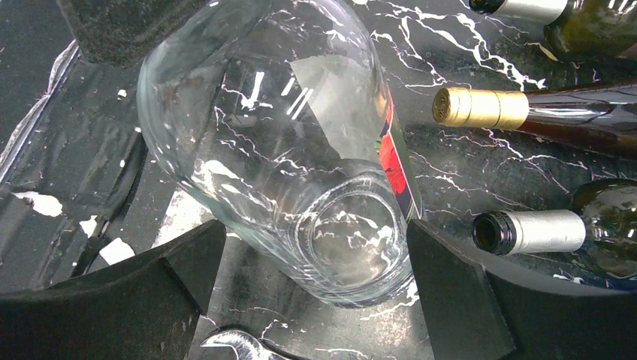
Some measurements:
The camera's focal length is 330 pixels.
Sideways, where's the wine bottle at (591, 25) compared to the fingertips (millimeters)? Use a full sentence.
The lateral shift required before the jaws line up with the wine bottle at (591, 25) is 226 millimeters to the right.

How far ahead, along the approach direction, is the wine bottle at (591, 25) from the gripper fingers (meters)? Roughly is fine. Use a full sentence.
Moving straight along its axis, the tool tip reaches the level of the wine bottle at (591, 25) after 0.18 meters.

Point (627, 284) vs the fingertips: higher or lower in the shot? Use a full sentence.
In the shot, point (627, 284) appears lower than the fingertips.

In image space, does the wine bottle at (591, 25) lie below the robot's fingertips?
No.

